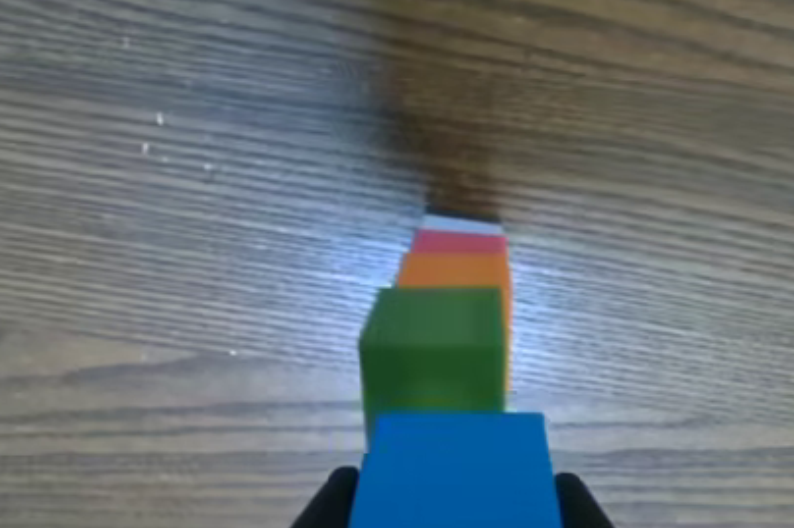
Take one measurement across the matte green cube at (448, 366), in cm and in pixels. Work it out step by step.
Real size ≈ 2.6 cm
Edge pixels: (360, 366), (504, 366)
Size in pixels = 504 - 360 = 144 px
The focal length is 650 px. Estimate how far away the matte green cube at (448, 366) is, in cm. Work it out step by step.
Depth = focal length · real size / size in pixels = 650 · 2.6 / 144 = 11.7 cm
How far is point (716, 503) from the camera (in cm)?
24.7
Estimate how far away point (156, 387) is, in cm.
23.6
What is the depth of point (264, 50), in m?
0.193
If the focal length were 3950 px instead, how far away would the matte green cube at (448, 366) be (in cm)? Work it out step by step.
Depth = focal length · real size / size in pixels = 3950 · 2.6 / 144 = 71.3 cm
